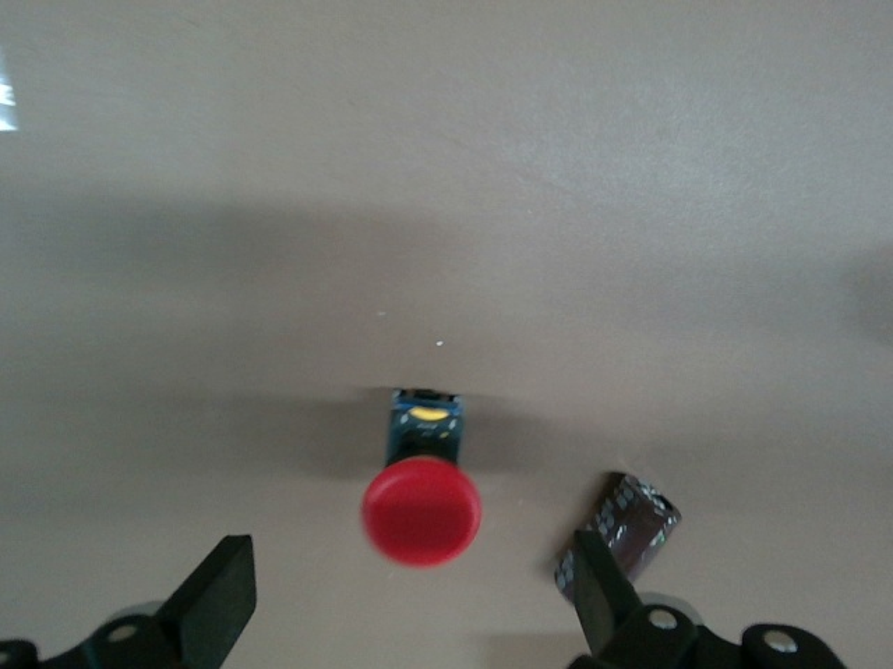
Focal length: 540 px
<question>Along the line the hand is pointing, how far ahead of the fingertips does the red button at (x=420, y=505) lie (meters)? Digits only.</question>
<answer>0.005</answer>
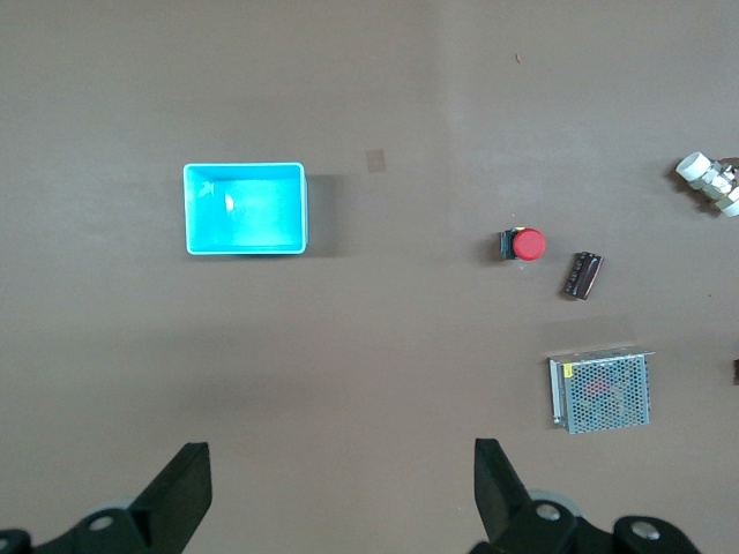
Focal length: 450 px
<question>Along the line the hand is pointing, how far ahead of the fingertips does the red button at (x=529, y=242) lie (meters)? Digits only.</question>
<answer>0.375</answer>
